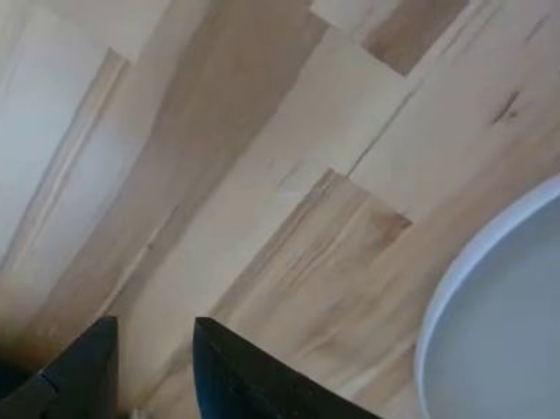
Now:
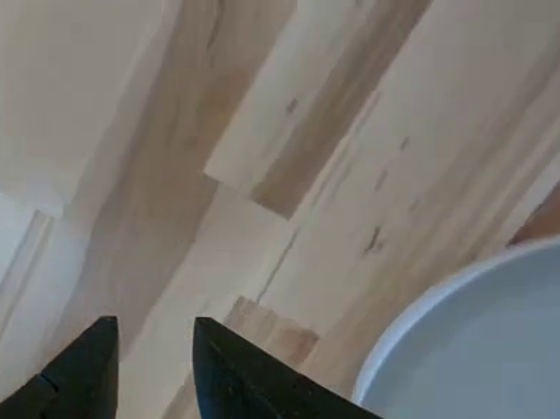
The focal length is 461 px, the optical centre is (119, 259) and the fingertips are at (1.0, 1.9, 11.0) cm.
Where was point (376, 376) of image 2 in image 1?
[471, 274]
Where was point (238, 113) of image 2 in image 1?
out of view
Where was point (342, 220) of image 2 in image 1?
[473, 79]
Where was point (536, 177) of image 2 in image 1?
out of view
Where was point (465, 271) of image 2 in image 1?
out of view
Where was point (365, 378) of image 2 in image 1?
[455, 275]
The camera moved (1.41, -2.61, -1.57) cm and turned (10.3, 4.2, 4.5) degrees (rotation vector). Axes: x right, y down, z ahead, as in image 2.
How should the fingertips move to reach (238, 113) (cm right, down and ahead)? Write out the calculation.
In image 1: out of view, so can't triangulate
Depth by eye ~ 18.9 cm
Right of the camera = (x - centre x) * depth / focal length = (238 - 119) * 18.9 / 461 = 4.9 cm
Down from the camera = (y - centre y) * depth / focal length = (113 - 259) * 18.9 / 461 = -6.0 cm
Offset = (right, down, depth) - fingertips = (4.9, -6.0, 18.9) - (1.0, 1.9, 11.0) = (3.9, -7.9, 7.9) cm
Is that point where the fingertips would close? no
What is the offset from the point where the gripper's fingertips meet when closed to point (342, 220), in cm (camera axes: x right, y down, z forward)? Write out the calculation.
In image 1: (473, 79)
Lens distortion: small
With the camera's turn undone = (473, 79) rotated by (-10.3, -4.2, -4.5) degrees = (395, 153)
Shift in y = 153 - 220 = -67 px
Pixels from centre = 153 - 259 = -106 px
Depth = (focal length * move down - pixels from centre * move ahead) / shift = (461 * (-2.61) - (-106) * (-1.57)) / (-67) = (-1203.21 - 166.42) / (-67) = -1369.63 / (-67) = 20.4 cm
Right of the camera = (x - centre x) * depth / focal length = (342 - 119) * 20.4 / 461 = 9.9 cm
Down from the camera = (y - centre y) * depth / focal length = (220 - 259) * 20.4 / 461 = -1.7 cm
Offset = (right, down, depth) - fingertips = (9.9, -1.7, 20.4) - (1.0, 1.9, 11.0) = (8.9, -3.6, 9.4) cm
Is that point where the fingertips would close? no
